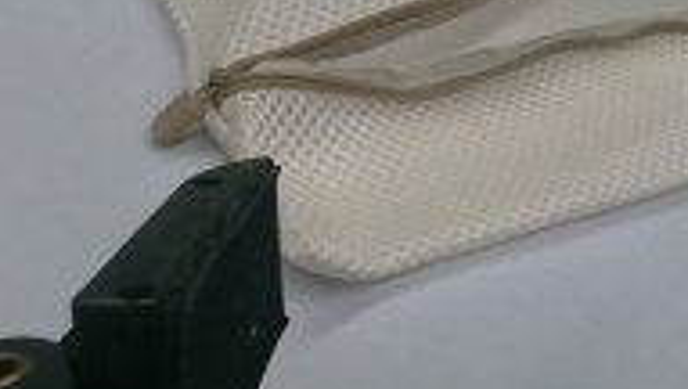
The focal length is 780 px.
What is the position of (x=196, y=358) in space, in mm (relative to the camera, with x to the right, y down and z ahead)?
(-14, 15, 77)

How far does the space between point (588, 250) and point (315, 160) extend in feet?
0.266

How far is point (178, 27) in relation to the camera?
10.72 inches

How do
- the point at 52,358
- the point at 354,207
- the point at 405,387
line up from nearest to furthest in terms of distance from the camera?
the point at 52,358, the point at 405,387, the point at 354,207

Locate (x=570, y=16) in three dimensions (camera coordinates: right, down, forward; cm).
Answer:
(8.2, -6.5, 27.4)

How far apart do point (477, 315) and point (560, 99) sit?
3.47 inches

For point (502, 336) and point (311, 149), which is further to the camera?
point (311, 149)

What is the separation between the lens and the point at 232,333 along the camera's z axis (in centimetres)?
8.6

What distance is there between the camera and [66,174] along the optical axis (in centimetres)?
22.2

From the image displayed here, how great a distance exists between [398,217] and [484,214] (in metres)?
0.024

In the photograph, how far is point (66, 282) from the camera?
0.197 metres

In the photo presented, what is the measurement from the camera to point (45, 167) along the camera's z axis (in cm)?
22.3

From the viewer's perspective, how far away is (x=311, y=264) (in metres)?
0.200

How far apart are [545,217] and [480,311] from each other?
38 millimetres

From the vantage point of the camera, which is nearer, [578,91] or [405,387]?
[405,387]

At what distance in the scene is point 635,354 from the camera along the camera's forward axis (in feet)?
0.615

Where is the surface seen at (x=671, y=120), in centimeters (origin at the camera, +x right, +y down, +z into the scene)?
(10.5, -2.4, 24.0)

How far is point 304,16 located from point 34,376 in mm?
189

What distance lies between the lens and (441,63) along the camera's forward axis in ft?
0.827

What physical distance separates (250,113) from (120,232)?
0.162 feet

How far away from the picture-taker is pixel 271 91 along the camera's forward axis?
0.761 feet

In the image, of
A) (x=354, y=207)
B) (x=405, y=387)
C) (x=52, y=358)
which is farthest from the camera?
(x=354, y=207)

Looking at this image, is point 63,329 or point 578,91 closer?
point 63,329
